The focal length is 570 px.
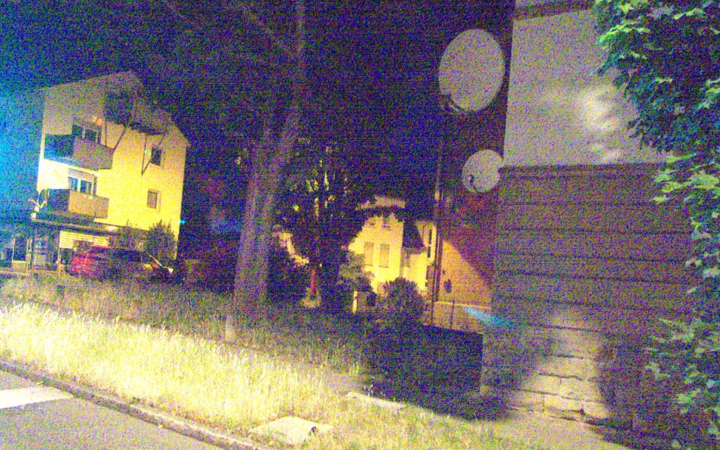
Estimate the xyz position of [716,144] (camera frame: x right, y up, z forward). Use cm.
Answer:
(254, 54, 450)

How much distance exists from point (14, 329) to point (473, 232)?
56.1 ft

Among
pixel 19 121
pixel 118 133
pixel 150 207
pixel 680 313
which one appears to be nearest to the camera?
pixel 680 313

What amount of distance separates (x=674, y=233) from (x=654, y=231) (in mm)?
192

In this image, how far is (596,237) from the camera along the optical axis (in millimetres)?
7140

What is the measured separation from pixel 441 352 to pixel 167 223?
1132 inches

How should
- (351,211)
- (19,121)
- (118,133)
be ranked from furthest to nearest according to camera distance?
(118,133) > (19,121) > (351,211)

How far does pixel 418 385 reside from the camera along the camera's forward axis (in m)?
7.91

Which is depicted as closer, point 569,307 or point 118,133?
point 569,307

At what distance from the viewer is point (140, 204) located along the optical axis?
112 feet

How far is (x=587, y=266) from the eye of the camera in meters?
7.15

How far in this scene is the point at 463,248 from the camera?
2186cm

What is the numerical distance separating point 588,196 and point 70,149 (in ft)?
90.0

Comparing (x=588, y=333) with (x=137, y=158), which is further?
(x=137, y=158)

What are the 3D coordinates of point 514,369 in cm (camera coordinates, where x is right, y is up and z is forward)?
(189, -174, 727)

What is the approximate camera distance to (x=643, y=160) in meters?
7.11

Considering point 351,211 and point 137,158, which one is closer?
point 351,211

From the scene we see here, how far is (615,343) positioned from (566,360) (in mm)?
554

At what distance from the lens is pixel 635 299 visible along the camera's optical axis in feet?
22.7

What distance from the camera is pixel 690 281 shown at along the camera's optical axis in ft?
22.1

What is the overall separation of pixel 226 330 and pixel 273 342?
0.94m

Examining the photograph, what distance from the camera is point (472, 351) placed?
1313 cm

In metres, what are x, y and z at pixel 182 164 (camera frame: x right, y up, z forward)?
(-11.94, 3.93, 37.46)
